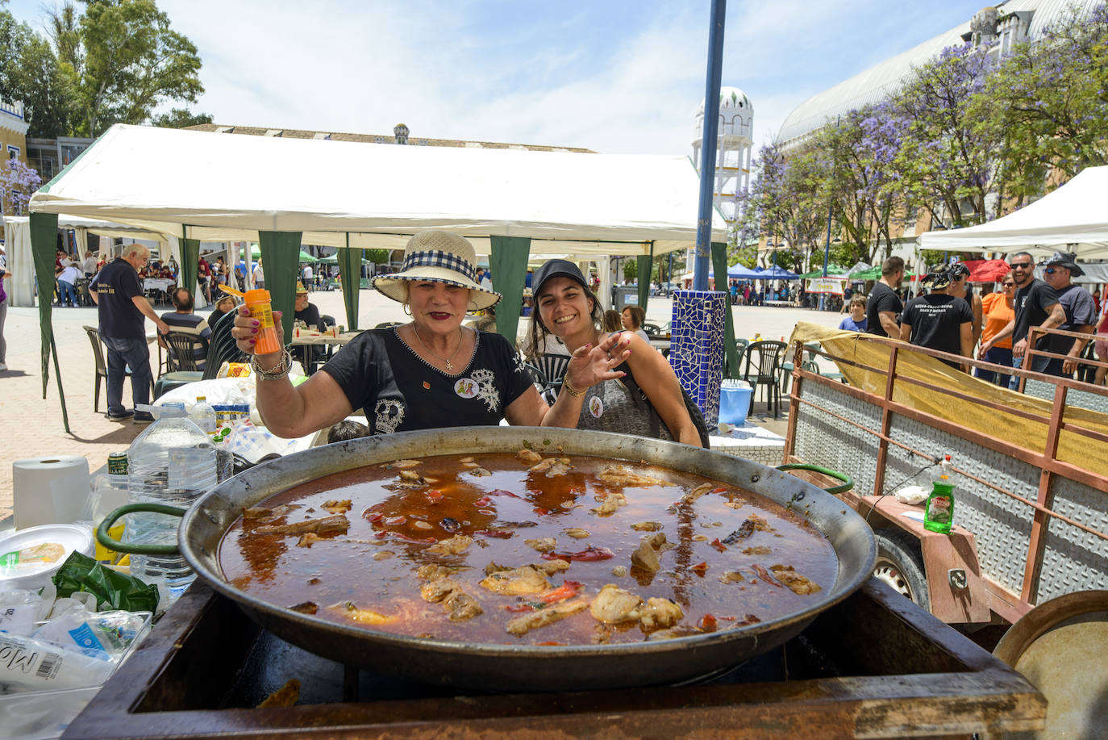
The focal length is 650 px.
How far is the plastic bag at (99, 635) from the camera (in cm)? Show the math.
Endpoints: (32, 635), (146, 635)
Real size ≈ 27.5 cm
Apparent size = 146 - 32 = 114 px
Depth = focal length * real size / apparent size = 650 * 27.5 / 114 = 156.8 cm
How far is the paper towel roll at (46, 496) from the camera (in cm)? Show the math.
Endpoints: (13, 491), (90, 491)
Real size ≈ 29.1 cm
Apparent size = 90 - 13 = 77 px
Depth = focal length * real size / apparent size = 650 * 29.1 / 77 = 245.6 cm
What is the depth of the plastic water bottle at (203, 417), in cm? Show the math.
Endpoints: (195, 403), (214, 431)
Real size ≈ 18.4 cm
Apparent size = sqrt((214 - 195)^2 + (431 - 403)^2) = 34 px
Depth = focal length * real size / apparent size = 650 * 18.4 / 34 = 351.8 cm
